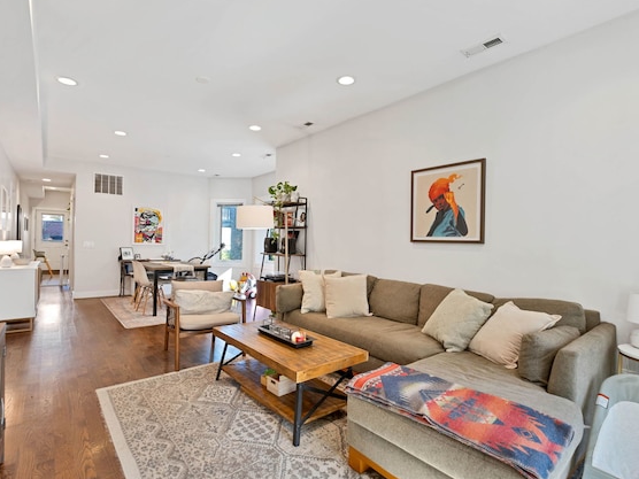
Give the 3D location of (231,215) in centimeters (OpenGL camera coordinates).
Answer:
(-224, 61, -883)

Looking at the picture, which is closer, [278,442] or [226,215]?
[278,442]

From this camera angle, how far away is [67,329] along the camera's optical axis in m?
4.70

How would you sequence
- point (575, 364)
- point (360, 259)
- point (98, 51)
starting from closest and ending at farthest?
point (575, 364)
point (98, 51)
point (360, 259)

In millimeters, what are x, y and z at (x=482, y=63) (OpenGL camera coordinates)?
(1400, 1514, -2990)

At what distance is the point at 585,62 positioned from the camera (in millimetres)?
2540

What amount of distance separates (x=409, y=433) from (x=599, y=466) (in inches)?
31.5

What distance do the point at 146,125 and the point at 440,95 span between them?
378 cm

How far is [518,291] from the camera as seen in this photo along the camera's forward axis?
2866 mm

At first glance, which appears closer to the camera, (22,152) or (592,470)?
(592,470)

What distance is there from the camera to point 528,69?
282 centimetres

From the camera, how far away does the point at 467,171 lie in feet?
10.5

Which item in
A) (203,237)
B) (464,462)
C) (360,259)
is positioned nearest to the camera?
(464,462)

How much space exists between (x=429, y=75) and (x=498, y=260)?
1786 mm

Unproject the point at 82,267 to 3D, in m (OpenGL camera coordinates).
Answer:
(-4.76, -0.55, -6.93)

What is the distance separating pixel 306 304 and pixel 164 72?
266 cm

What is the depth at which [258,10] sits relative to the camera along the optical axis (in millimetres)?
2304

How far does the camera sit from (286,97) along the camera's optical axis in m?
3.71

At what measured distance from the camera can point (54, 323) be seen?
16.4ft

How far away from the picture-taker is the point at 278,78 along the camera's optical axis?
328cm

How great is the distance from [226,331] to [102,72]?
2.62 metres

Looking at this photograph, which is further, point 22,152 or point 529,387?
point 22,152

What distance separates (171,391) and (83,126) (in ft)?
13.0
